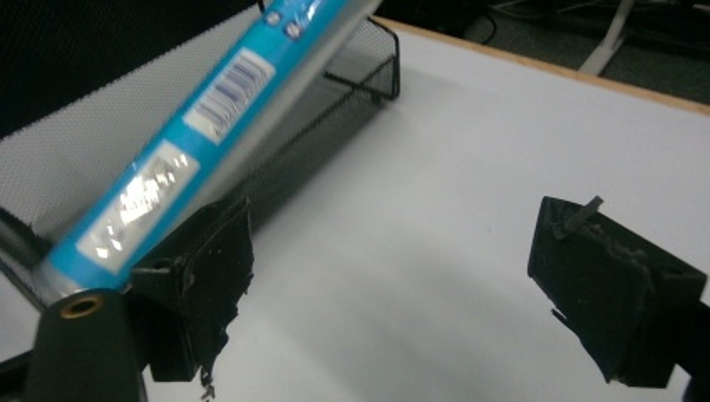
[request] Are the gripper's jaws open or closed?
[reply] The gripper's jaws are open, with a wide gap between them.
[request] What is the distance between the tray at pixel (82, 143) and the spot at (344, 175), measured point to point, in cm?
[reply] 27 cm
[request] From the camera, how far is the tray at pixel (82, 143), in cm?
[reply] 37 cm
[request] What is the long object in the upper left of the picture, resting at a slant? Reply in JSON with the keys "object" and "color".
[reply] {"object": "tube-shaped package in shiny plastic wrap", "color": "blue"}
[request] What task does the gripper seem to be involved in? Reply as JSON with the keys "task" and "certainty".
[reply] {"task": "picking up a wrapped package from a mesh tray or placing it there", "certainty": "low"}
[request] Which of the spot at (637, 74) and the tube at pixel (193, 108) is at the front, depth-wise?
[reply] the tube at pixel (193, 108)
